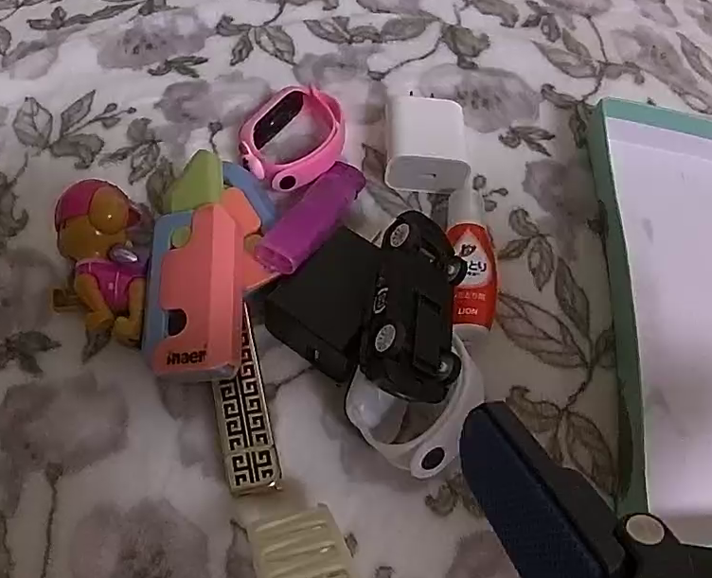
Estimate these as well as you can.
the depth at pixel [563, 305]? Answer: 10.8 in
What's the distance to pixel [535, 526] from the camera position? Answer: 3.6 in
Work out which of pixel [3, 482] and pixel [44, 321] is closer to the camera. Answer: pixel [3, 482]
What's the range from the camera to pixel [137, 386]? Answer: 9.3 in
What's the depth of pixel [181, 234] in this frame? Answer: 9.1 in
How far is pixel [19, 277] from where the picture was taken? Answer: 9.9 in
